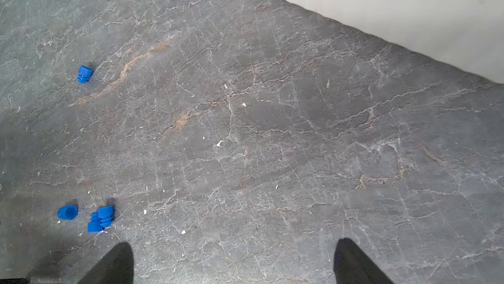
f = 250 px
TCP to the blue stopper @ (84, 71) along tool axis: 10.8 in.
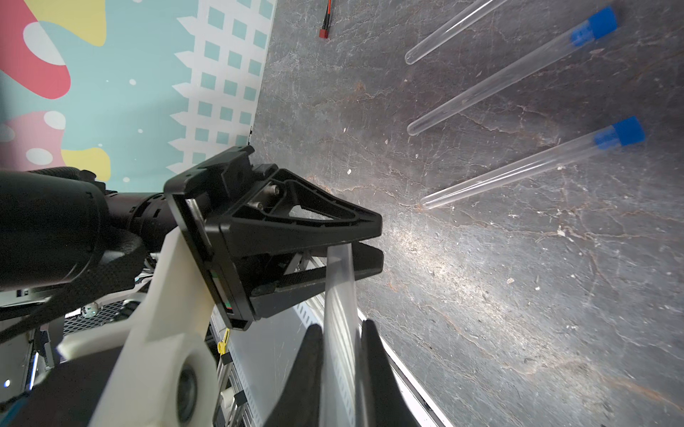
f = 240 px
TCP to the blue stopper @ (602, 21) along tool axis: 5.6 in.
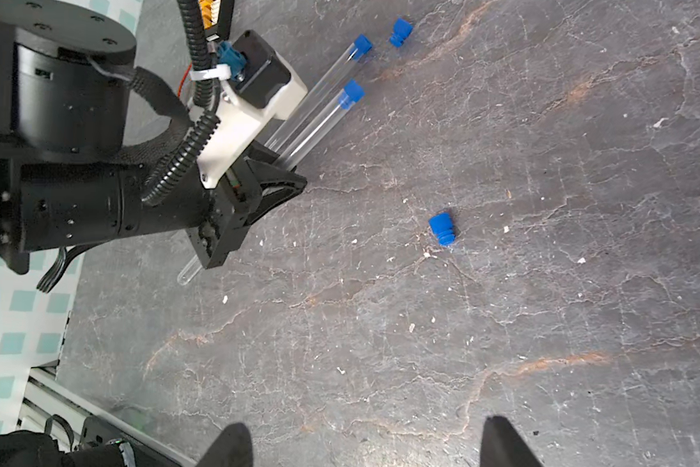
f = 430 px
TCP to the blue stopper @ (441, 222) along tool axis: 9.2 in.
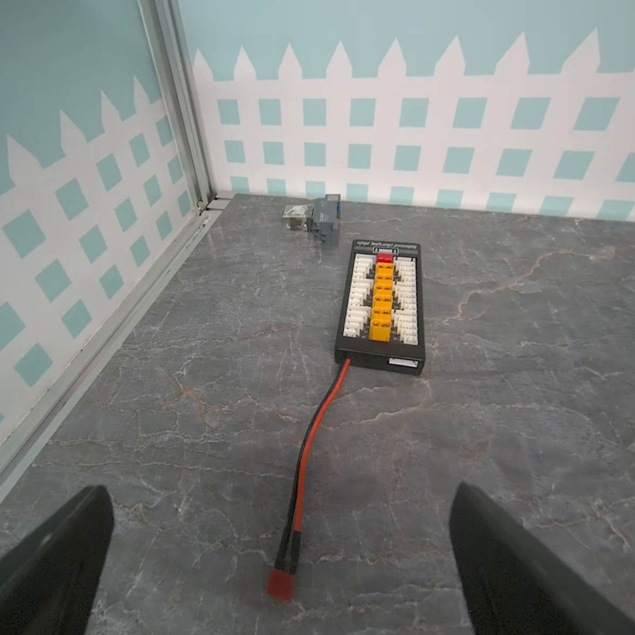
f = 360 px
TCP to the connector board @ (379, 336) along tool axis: 7.0 in.
